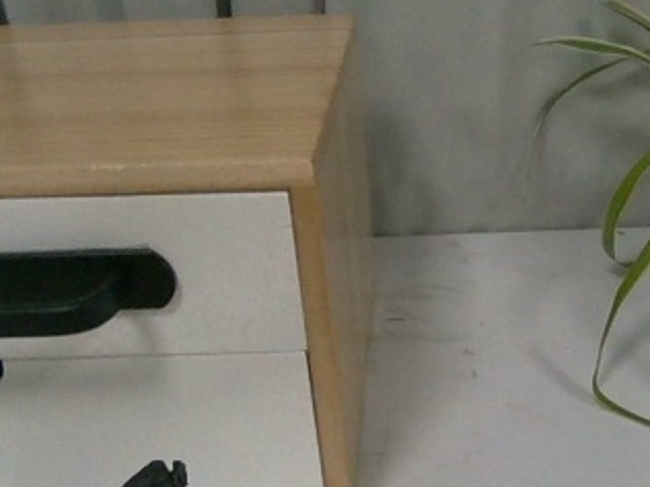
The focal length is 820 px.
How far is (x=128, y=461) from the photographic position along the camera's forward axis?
0.419 m

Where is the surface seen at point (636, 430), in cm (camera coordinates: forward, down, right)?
(47.6, 11.4, 18.9)

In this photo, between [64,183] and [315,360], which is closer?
[64,183]

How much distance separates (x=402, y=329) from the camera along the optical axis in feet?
1.964

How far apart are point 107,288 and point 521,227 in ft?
1.479

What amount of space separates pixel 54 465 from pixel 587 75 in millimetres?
460

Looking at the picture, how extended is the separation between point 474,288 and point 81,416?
33.4cm

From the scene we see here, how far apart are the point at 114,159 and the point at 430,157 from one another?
37.5cm

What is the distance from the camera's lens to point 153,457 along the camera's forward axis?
0.416 m

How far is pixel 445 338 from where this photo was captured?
1.910 ft

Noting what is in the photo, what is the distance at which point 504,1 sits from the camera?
0.604 metres

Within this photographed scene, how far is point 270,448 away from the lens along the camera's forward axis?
40.7 cm

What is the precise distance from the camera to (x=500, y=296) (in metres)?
0.625

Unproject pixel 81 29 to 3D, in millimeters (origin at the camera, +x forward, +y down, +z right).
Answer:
(576, -143, -162)

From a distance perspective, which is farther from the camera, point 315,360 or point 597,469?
point 597,469

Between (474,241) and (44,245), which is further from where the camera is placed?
(474,241)

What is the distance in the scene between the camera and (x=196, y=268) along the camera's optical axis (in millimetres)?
357

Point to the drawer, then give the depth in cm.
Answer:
(237, 241), 34.9 cm
